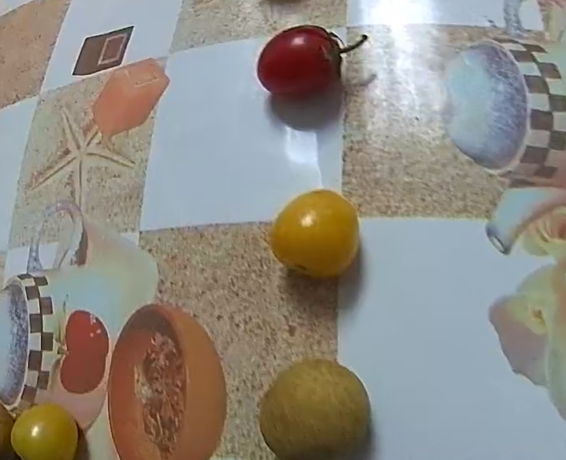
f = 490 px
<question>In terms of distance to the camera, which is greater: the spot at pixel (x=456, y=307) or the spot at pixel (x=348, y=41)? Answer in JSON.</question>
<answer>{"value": "spot at pixel (x=348, y=41)"}</answer>
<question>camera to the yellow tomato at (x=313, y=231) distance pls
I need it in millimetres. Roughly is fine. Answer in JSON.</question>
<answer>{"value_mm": 114}</answer>
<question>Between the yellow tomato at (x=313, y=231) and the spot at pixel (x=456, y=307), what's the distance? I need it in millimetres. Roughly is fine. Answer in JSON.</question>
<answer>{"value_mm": 41}</answer>
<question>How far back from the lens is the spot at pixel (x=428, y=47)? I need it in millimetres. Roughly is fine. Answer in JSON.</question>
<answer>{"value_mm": 139}</answer>
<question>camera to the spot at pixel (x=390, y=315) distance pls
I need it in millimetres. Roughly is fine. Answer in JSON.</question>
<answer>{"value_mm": 121}</answer>
